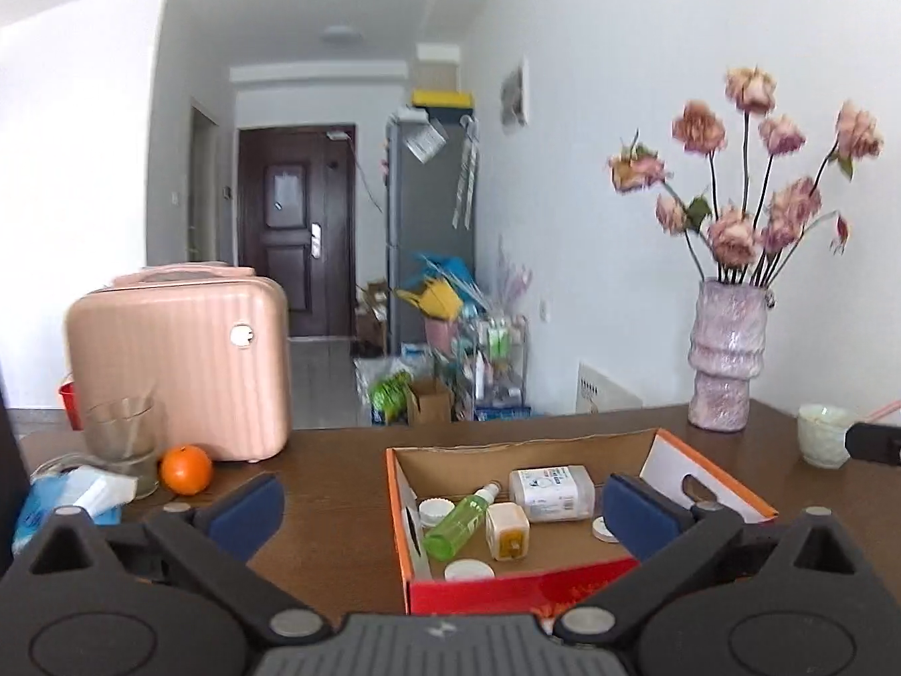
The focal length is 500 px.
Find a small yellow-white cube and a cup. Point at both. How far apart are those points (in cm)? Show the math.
Small yellow-white cube: pixel (507, 530), depth ≈ 42.1 cm
Cup: pixel (821, 435), depth ≈ 54.7 cm
Gap in the image plane ≈ 47.4 cm
Depth gap = 54.7 − 42.1 = 12.6 cm
Total distance = √(gap in the image plane² + depth gap²) = √(47.4² + 12.6²) = 49.0 cm
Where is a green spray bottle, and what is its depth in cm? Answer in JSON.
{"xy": [457, 523], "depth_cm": 44.7}
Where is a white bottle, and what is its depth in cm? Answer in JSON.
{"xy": [551, 494], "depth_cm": 47.7}
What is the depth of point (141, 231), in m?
2.306
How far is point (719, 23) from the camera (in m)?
0.817
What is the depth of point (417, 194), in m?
3.039
